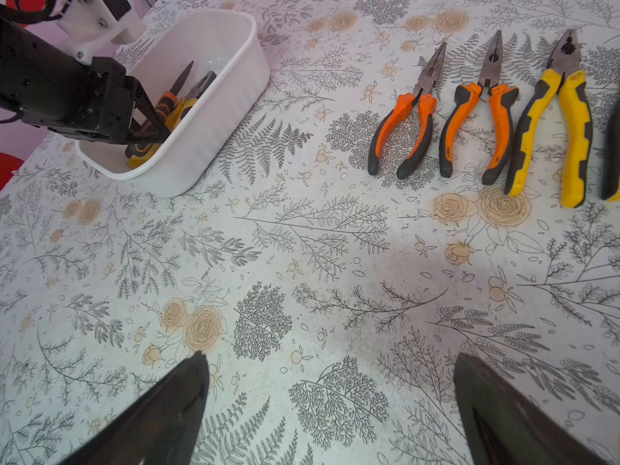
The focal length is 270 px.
Aiming the tool tip at the orange-handled pliers at [421, 96] without moving forward requires 9.3 centimetres right and 7.6 centimetres up.
The along-axis distance from the fingertips to the orange-handled pliers at [421, 96] works out to 23.3 centimetres.
